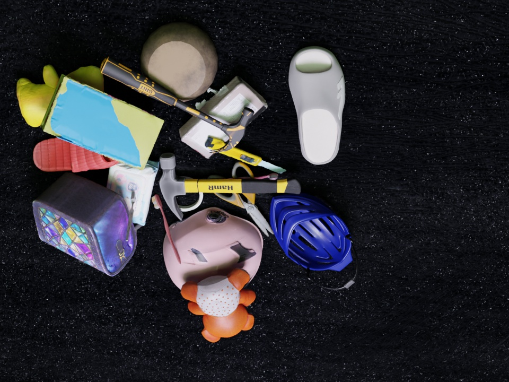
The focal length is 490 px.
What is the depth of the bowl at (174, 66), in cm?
99.5
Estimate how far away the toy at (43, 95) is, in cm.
104.3
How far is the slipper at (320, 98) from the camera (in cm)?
102.1
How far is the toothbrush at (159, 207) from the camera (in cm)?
116.4
